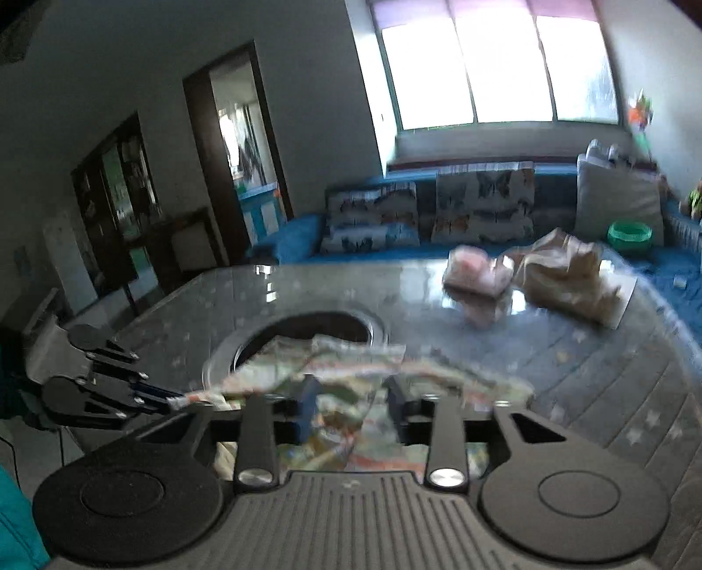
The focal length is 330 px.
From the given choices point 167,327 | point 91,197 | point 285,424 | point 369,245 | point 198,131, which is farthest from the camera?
point 91,197

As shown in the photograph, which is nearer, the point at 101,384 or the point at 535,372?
the point at 101,384

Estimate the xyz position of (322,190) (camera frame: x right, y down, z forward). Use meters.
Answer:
(-0.208, -0.830, 2.296)

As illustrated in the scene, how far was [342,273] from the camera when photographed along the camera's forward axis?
2.570ft

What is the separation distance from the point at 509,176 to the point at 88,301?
500.2cm

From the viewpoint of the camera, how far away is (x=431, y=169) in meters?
2.126

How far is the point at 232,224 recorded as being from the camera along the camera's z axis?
293.2 cm

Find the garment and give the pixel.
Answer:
[351, 368]

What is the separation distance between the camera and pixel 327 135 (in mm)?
2089

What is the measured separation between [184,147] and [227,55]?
987mm

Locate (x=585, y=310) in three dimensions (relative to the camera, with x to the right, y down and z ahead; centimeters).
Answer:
(36.9, 1.2, 41.4)

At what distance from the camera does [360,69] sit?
1.777 m

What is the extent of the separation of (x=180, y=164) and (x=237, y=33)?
54.04 inches

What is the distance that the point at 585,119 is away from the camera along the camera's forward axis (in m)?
1.846

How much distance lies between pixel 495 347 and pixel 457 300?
154 mm

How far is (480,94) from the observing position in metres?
2.165

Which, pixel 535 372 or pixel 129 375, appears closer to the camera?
pixel 129 375

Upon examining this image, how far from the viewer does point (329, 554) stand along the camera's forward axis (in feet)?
0.121
